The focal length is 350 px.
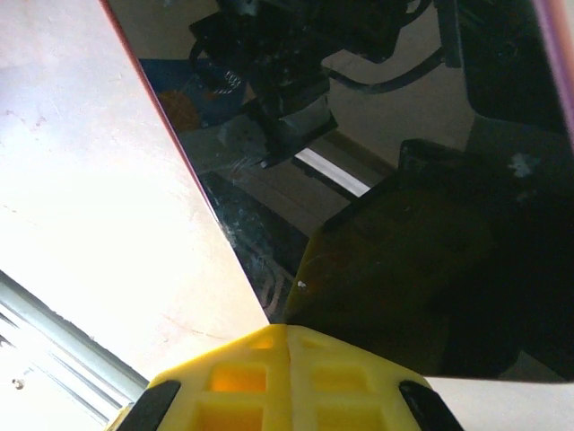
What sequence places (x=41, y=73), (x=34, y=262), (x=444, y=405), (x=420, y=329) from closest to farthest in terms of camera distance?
(x=444, y=405)
(x=420, y=329)
(x=41, y=73)
(x=34, y=262)

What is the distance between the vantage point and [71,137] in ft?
0.347

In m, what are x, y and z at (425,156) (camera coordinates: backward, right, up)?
(-0.063, 0.025, 0.011)

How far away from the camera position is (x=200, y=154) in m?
0.084

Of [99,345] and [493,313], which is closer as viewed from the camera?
[493,313]

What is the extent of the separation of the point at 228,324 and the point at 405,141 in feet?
0.262

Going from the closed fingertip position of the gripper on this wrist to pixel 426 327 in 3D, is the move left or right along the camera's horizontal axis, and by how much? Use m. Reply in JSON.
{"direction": "right", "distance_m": 0.030}

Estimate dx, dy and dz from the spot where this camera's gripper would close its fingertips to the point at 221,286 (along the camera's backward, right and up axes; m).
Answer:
(-0.012, -0.021, 0.012)

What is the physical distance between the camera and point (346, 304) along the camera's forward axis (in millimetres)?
84

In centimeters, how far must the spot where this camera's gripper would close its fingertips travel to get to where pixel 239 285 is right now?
2.2

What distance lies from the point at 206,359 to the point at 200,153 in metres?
0.046

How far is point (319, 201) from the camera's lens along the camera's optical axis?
7.7 cm

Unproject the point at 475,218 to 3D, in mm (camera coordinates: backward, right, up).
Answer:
(-64, 35, -1)

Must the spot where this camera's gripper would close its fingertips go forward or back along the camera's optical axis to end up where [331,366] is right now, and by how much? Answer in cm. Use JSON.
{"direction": "back", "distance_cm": 2.2}

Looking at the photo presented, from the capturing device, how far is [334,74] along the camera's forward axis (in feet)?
0.210

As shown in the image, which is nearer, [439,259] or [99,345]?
[439,259]

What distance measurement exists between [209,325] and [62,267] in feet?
0.241

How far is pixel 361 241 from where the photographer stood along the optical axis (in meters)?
0.077

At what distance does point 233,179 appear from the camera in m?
0.084

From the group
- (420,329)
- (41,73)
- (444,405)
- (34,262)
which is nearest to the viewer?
(444,405)

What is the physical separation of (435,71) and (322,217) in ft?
0.118

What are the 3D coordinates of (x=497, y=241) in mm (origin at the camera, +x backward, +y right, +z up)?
(-64, 39, -5)

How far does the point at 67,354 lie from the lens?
0.608ft

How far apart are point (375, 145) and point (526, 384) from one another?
62 mm

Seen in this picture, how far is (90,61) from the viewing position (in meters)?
0.089

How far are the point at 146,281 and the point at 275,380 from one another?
0.074m

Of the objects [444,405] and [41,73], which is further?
[41,73]
